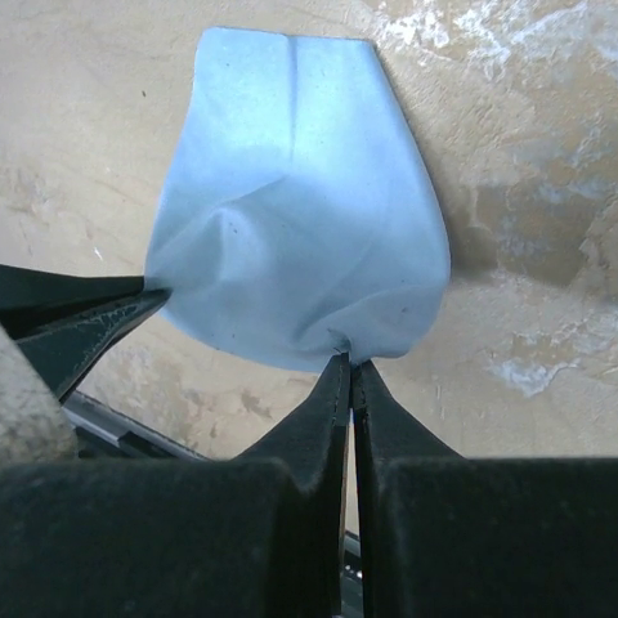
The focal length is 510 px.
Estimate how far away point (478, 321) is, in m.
0.182
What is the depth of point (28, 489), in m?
0.032
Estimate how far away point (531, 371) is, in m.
0.179
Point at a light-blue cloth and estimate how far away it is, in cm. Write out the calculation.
Location: (298, 250)
Opposite edges: (274, 364), (352, 40)
Size in the image = √((352 − 274)² + (364 − 40)²) = 333 px
True size ≈ 10.9 cm
Depth = focal length × true size / size in the image = 510 × 10.9 / 333 = 16.7 cm
